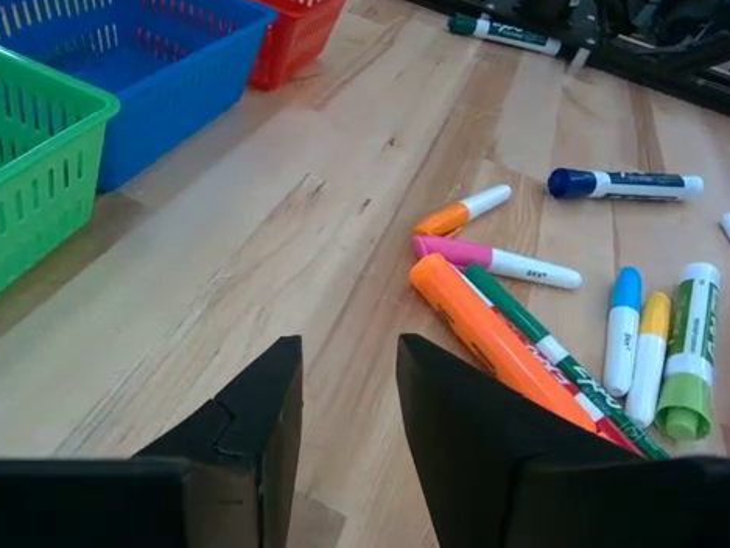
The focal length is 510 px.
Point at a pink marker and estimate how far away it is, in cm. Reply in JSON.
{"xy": [466, 252], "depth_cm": 24.1}
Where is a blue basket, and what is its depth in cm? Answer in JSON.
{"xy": [157, 42], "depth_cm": 32.1}
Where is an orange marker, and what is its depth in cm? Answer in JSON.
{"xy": [455, 301], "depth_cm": 21.2}
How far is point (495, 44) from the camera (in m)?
0.52
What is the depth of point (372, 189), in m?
0.28
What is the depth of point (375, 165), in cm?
30.0
